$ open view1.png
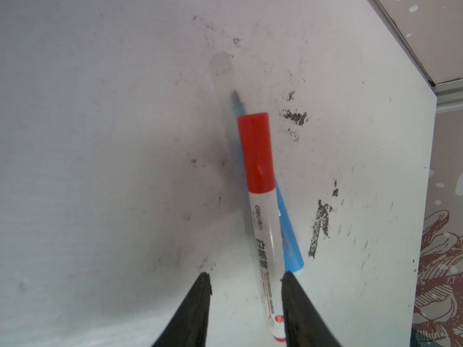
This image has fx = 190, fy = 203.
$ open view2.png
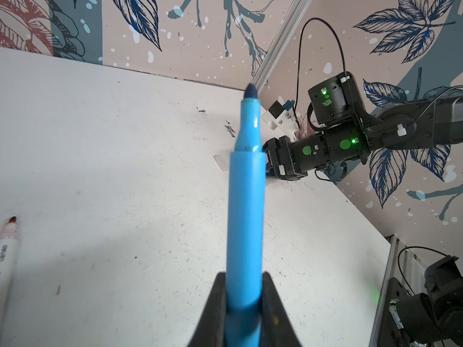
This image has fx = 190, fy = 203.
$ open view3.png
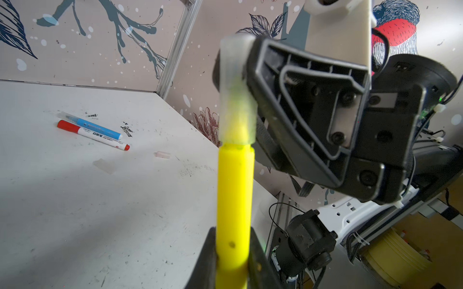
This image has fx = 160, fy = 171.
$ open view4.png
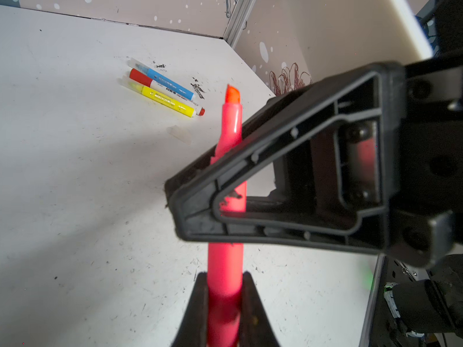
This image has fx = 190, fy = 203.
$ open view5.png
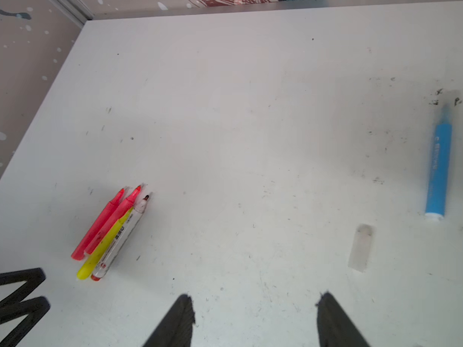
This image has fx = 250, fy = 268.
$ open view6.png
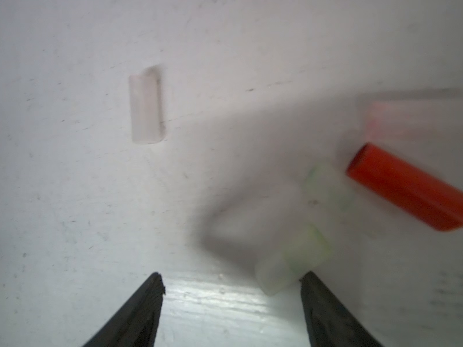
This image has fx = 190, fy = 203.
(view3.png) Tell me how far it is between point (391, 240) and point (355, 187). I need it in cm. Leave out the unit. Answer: 69.7
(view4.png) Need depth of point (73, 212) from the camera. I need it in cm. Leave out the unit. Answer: 19.7
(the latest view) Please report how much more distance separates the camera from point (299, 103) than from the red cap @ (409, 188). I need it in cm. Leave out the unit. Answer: 2.4
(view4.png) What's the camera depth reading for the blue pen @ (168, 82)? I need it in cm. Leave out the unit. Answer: 36.9
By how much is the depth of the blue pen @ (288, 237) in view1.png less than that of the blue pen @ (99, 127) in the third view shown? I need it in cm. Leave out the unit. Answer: 27.6
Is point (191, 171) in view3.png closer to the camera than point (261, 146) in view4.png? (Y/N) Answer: N
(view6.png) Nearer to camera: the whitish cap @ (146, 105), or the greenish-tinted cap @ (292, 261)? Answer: greenish-tinted cap
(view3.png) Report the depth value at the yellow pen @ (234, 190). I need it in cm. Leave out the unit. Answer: 6.3
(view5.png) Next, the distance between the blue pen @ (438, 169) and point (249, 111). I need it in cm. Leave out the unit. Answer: 24.2
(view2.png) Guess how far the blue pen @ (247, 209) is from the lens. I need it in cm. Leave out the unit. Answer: 6.8
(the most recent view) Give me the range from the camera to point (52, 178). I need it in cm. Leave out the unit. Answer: 15.1
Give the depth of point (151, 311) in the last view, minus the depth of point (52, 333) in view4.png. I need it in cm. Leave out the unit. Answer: -6.8
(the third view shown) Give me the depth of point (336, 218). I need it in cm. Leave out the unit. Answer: 32.6
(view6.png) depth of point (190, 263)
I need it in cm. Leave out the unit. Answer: 11.8
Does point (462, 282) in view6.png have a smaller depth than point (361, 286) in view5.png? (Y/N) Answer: Y
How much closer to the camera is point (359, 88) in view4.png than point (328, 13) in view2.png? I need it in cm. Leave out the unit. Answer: 54.4
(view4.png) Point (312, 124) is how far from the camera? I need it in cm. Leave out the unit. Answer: 6.8
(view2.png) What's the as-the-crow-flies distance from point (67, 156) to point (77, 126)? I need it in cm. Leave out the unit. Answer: 6.4
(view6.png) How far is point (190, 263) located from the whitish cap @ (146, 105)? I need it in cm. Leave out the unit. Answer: 9.4
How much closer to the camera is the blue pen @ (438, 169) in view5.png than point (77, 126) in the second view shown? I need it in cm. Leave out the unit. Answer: 8.2
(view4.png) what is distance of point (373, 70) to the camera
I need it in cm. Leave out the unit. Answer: 6.4
